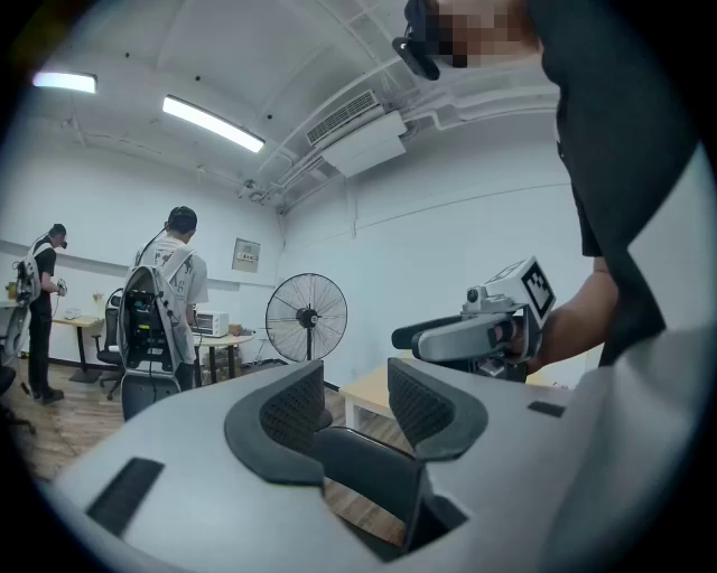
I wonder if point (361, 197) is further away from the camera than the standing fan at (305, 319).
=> Yep.
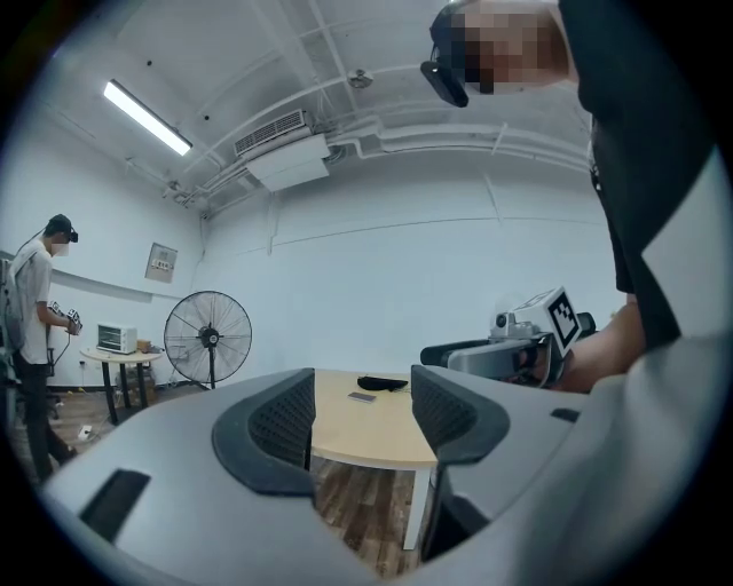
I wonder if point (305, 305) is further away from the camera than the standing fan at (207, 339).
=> Yep.
